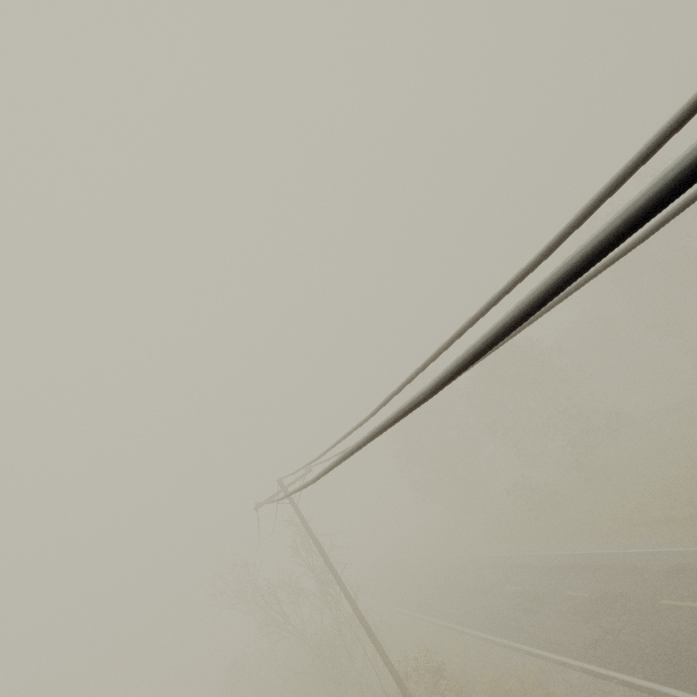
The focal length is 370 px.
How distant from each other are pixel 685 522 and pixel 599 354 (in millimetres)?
32355

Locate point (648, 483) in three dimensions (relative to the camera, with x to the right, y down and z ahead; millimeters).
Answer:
(20382, 9180, 25043)

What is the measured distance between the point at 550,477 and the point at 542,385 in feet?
31.7

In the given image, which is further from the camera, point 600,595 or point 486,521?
point 486,521

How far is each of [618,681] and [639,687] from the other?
79 cm

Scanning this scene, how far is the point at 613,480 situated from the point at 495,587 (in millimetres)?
13208

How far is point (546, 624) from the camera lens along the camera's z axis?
17733 mm

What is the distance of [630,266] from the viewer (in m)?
33.7

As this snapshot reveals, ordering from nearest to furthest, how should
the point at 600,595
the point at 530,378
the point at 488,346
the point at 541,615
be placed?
the point at 488,346 → the point at 600,595 → the point at 541,615 → the point at 530,378

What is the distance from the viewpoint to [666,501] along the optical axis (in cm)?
2151

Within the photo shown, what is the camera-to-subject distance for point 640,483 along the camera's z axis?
25607 millimetres

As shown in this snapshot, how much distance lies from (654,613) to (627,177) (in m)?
19.7

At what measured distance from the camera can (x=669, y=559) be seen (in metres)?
16.7

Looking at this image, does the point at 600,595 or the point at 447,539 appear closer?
the point at 600,595

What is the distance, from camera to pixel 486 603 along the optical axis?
2288 centimetres

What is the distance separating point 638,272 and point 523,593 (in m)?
27.5

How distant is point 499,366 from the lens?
33.0 metres

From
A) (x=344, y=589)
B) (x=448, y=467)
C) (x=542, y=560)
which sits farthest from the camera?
(x=448, y=467)

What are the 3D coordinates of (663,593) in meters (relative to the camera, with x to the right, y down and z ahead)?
(12.78, 9.93, 15.03)

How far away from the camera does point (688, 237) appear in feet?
97.3

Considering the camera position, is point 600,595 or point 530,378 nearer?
point 600,595
